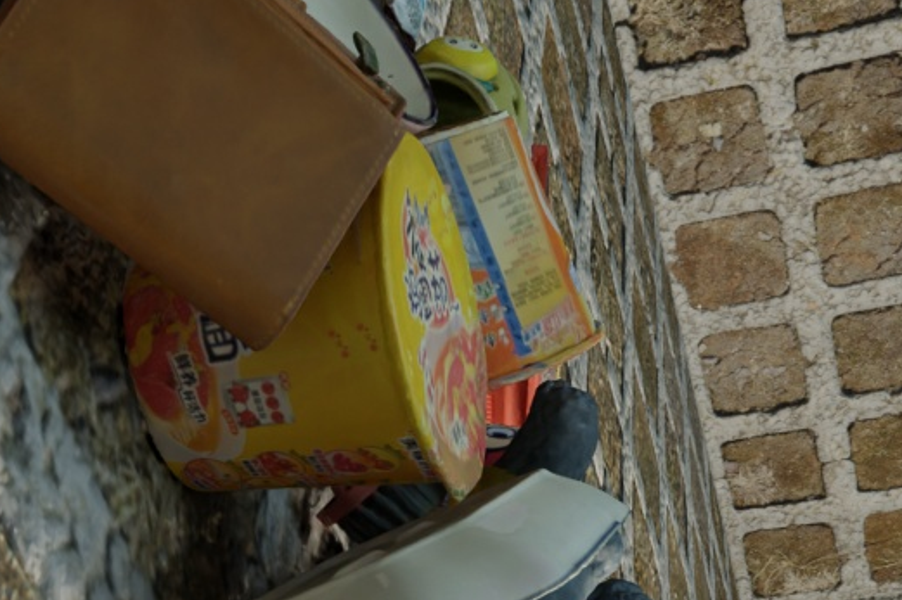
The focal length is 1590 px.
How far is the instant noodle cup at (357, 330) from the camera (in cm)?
61.4
